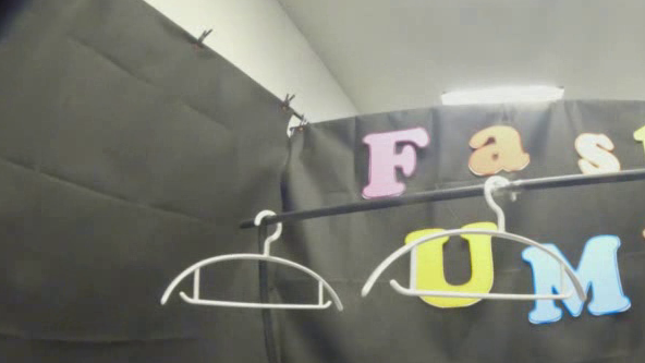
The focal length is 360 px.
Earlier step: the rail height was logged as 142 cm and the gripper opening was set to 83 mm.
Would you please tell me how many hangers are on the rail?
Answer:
Two hangers
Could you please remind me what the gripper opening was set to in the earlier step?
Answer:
83 mm
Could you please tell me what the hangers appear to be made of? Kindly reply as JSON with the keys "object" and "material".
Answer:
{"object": "hangers", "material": "plastic"}
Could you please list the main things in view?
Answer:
White hangers, black rail, colourful letters, dark fabric backdrop, ceiling light
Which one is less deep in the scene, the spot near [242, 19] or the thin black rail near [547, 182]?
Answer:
thin black rail
